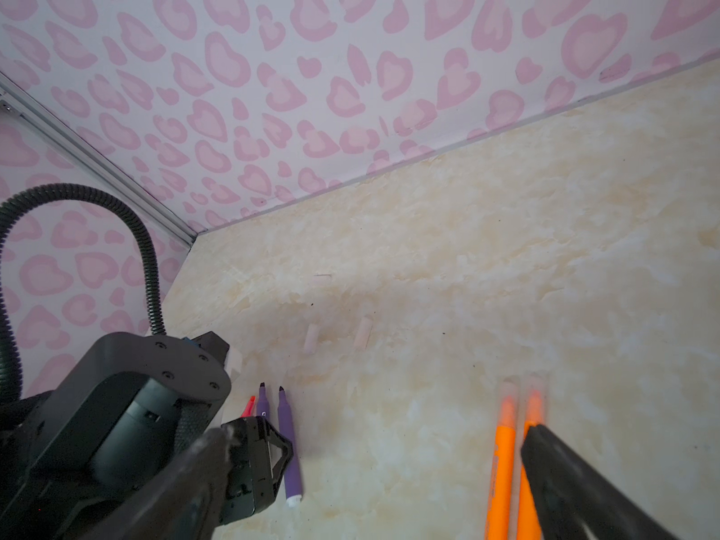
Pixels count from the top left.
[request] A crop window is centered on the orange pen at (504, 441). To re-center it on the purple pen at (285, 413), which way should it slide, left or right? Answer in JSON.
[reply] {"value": "left"}
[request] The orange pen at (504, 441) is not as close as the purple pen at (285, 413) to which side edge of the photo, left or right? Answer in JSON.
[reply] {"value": "left"}
